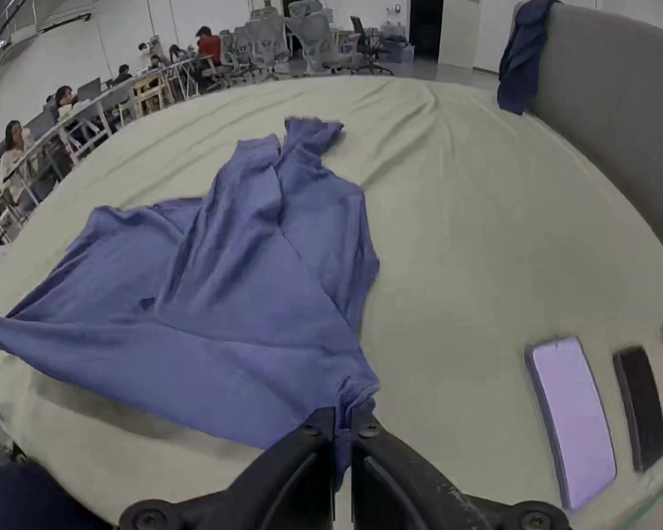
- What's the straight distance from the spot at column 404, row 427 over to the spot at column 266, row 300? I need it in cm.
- 13.9 centimeters
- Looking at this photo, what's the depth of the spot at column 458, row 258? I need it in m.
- 0.272 meters
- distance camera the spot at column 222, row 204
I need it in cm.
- 33.0 centimeters
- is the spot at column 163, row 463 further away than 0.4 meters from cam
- no
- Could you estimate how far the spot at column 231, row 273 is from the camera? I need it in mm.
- 252 millimeters
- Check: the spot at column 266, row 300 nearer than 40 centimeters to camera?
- yes
